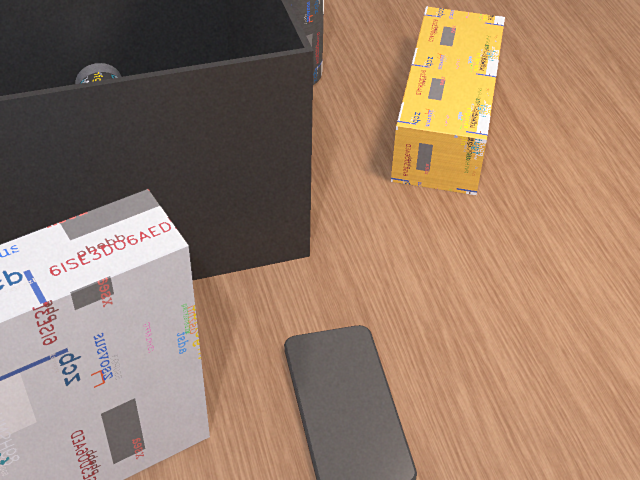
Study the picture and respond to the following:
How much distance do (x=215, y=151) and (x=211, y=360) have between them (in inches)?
6.67

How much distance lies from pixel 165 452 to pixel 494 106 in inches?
20.31

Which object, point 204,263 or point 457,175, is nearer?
point 204,263

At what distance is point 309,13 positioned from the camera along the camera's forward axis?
0.966 metres

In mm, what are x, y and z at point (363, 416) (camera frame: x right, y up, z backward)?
(33, -134, -749)

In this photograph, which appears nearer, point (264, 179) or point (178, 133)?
point (178, 133)

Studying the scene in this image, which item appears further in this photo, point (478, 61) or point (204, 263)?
point (478, 61)

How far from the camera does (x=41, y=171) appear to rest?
720mm

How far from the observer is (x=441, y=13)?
3.339 feet

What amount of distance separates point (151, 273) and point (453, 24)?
535 mm

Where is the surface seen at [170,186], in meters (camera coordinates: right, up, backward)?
(-0.117, 0.042, -0.767)

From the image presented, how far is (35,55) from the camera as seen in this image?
0.989m

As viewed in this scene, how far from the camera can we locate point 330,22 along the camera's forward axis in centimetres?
112.6

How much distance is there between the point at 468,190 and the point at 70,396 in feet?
1.482

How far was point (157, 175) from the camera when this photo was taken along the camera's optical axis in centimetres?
75.5

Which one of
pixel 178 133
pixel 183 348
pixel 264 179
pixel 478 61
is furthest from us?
pixel 478 61

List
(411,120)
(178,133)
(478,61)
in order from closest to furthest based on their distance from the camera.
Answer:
(178,133)
(411,120)
(478,61)

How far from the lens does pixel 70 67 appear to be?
1.011m

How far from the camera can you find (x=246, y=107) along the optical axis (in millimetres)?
733

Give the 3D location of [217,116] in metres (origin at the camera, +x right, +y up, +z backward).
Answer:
(-0.076, 0.092, -0.731)

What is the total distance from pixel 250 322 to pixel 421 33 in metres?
0.363

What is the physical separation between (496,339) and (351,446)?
0.164 m

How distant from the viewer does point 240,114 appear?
0.736 metres
